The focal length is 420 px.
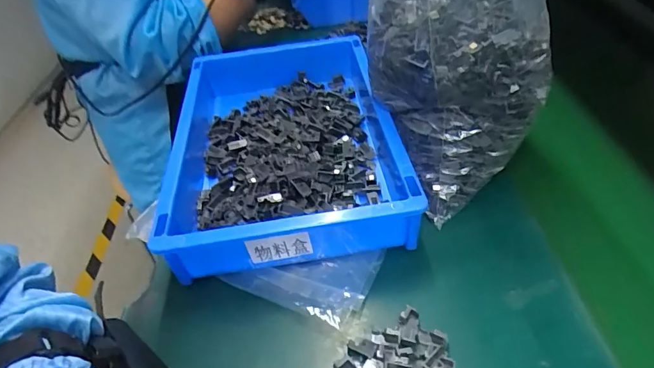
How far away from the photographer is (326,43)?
1.721 feet

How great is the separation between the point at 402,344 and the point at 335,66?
1.155 ft

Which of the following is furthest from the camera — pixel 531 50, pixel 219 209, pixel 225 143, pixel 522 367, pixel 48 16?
pixel 48 16

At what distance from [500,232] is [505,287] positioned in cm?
6.3

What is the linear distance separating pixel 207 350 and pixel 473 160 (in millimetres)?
272

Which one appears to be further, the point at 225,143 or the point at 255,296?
the point at 225,143

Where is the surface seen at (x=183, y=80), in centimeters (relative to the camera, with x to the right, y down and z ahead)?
(-22.0, -15.9, 65.2)

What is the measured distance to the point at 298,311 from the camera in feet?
1.101

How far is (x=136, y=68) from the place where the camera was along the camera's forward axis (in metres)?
0.616

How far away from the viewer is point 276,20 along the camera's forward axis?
0.773 m

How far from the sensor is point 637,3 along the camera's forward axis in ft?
1.949

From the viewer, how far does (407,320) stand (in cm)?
31.7

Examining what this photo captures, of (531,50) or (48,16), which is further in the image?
(48,16)

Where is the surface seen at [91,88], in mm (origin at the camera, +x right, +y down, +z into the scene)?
(-417, -170, 754)

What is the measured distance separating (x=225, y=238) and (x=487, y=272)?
0.693ft

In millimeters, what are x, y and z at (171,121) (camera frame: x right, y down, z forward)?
(-267, -108, 733)

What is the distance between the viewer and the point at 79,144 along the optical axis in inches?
52.28

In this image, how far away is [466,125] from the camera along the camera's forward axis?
36.3 centimetres

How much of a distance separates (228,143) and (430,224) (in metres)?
0.232

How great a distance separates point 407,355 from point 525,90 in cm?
23.4

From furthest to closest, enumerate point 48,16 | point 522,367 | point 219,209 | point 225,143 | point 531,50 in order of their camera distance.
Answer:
point 48,16 > point 225,143 > point 219,209 > point 531,50 > point 522,367

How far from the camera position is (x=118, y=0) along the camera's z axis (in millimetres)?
566

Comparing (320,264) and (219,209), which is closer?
(320,264)
